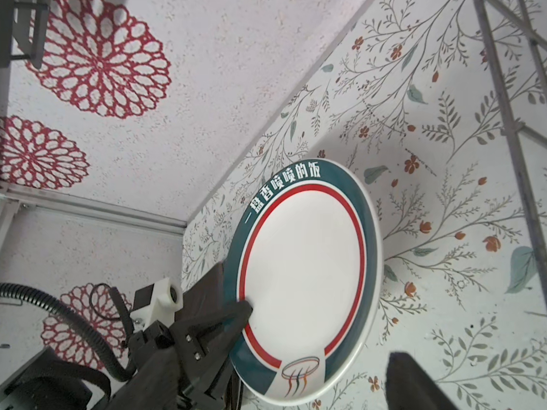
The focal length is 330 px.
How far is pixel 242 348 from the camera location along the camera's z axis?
0.320 meters

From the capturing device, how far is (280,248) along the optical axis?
33.8 centimetres

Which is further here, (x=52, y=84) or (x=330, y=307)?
(x=52, y=84)

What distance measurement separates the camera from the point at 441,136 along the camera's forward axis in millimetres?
291

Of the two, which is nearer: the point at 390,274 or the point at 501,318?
the point at 501,318

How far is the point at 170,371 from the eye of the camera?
9.3 centimetres

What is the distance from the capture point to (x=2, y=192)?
0.686m

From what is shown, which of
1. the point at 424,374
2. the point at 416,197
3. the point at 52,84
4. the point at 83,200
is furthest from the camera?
the point at 83,200

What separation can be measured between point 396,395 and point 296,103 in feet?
1.549

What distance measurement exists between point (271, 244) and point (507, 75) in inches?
10.02

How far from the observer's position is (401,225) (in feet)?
1.011

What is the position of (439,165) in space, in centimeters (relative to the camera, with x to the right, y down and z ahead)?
(15.1, -3.4, 28.7)

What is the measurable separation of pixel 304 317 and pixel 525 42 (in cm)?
28.1

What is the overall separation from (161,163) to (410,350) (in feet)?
1.935

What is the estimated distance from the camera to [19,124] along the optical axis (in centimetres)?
58.3

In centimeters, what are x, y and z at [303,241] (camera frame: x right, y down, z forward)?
(3.1, 3.3, 31.8)

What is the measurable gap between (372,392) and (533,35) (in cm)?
30.5

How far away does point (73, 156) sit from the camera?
0.661m

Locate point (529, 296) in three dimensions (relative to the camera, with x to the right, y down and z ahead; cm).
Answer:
(17.2, 5.7, 21.5)

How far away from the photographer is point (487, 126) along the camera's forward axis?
0.258 metres

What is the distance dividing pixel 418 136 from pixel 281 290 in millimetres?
196

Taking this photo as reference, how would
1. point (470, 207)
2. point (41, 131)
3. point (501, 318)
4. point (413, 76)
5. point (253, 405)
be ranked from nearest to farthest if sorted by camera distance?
point (501, 318) < point (470, 207) < point (413, 76) < point (253, 405) < point (41, 131)

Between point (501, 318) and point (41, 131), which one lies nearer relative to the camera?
point (501, 318)
